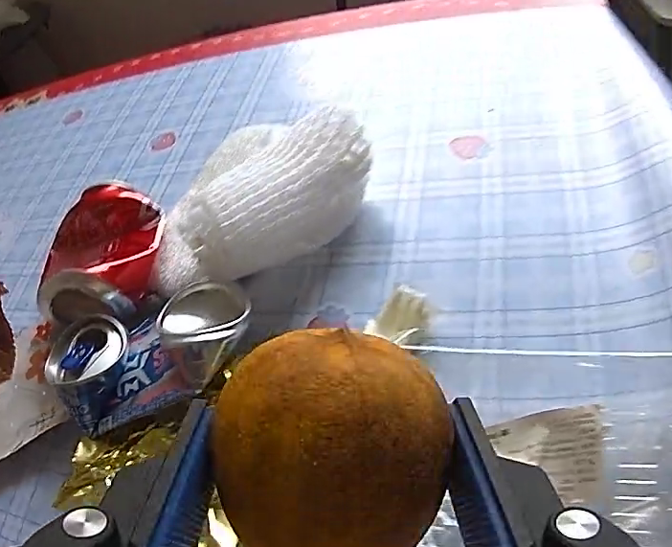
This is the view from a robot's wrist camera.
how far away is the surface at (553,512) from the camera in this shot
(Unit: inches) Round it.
Its depth is about 3 inches.
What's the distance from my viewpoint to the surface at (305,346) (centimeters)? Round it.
That's 11 centimeters.
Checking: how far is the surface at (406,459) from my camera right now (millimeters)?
The surface at (406,459) sits about 102 millimeters away.
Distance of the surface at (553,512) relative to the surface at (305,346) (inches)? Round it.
roughly 2 inches
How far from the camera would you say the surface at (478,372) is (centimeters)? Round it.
28 centimeters.
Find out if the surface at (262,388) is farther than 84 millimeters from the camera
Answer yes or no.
Yes
